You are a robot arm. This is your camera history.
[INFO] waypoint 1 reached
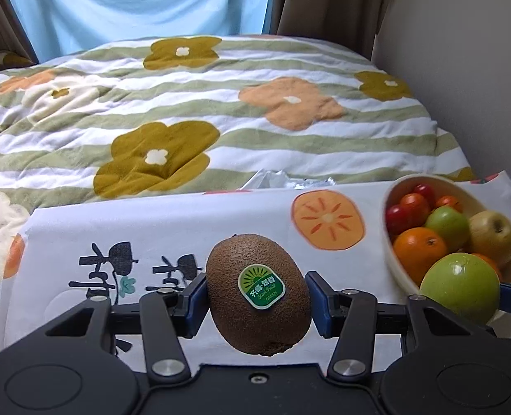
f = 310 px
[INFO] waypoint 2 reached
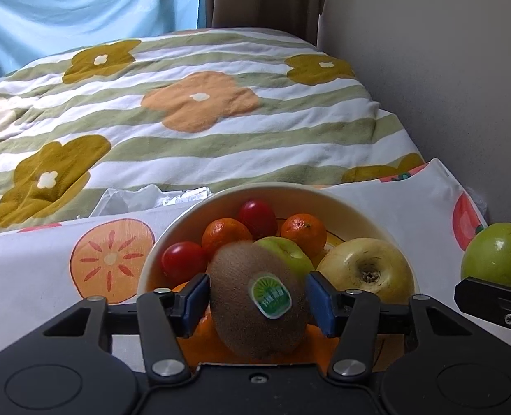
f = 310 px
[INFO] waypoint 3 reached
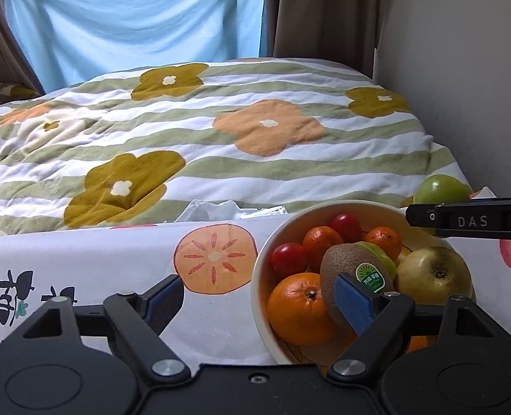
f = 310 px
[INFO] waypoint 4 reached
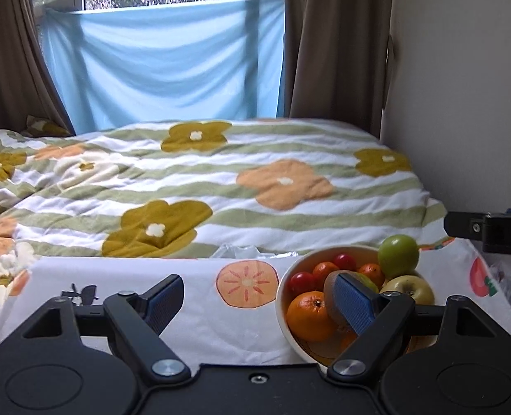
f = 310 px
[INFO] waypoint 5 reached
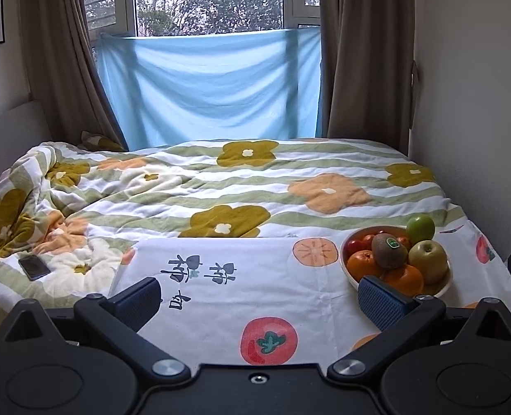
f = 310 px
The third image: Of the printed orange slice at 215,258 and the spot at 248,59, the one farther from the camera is the spot at 248,59.
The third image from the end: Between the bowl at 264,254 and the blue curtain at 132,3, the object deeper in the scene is the blue curtain.
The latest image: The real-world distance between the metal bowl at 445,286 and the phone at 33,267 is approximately 106.2 centimetres.
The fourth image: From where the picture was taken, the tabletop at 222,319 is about 34.3 centimetres away.
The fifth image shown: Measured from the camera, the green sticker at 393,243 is 41.9 centimetres away.
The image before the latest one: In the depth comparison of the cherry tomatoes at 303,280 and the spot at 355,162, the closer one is the cherry tomatoes at 303,280.
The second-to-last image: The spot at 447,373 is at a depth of 5.2 centimetres.
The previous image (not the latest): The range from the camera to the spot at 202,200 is 84.3 centimetres.
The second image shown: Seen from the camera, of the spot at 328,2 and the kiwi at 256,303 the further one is the spot at 328,2.
